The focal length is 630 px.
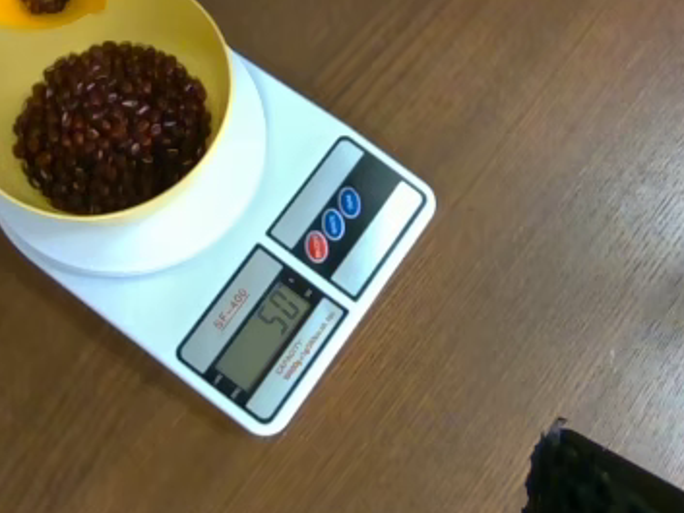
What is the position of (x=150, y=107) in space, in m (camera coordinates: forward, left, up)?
(0.291, 0.092, 0.072)

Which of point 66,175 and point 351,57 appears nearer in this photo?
point 66,175

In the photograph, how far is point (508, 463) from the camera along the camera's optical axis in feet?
1.054

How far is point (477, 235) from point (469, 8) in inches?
5.60

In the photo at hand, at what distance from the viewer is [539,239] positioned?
0.354 meters

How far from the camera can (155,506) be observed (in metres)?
0.293

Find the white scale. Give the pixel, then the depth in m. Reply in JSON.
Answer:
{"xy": [268, 293], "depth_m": 0.307}

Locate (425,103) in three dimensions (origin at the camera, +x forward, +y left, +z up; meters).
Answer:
(0.366, -0.046, 0.087)

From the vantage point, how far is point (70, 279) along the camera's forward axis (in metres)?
0.294

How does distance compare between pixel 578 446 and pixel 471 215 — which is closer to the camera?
pixel 578 446

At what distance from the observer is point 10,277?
311 millimetres

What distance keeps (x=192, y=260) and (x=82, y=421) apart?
3.81 inches

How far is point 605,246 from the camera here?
1.172 ft

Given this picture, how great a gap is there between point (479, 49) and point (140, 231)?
22.7 cm

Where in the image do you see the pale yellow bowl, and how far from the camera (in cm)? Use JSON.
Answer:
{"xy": [113, 128], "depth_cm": 28.4}

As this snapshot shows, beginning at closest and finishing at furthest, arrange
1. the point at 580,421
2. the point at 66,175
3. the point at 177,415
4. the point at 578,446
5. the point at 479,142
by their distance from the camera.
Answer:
the point at 578,446
the point at 66,175
the point at 177,415
the point at 580,421
the point at 479,142

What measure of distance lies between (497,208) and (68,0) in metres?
0.239

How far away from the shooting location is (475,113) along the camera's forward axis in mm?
369

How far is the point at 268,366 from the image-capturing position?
30.0 centimetres
